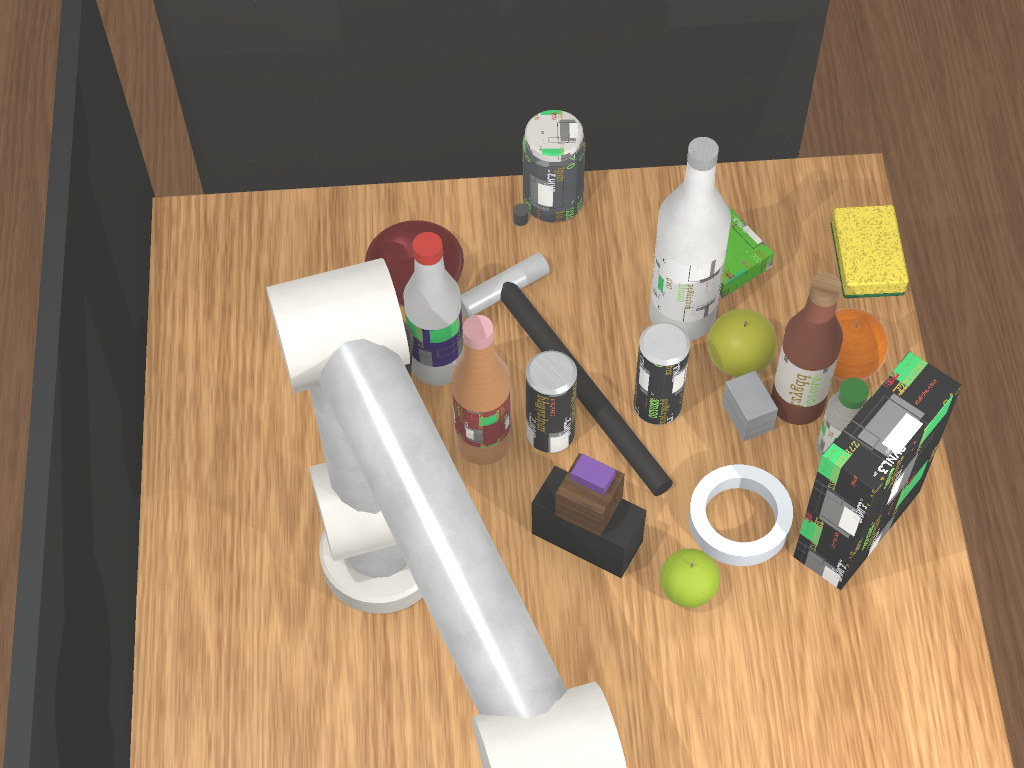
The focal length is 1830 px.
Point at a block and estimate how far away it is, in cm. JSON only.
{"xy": [749, 405], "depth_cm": 196.1}
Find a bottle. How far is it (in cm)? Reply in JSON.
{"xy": [809, 354], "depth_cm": 188.2}
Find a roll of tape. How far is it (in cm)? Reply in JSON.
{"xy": [752, 483], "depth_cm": 194.9}
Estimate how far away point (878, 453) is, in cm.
172.7
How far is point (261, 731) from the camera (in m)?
1.832
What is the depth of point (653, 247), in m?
2.125
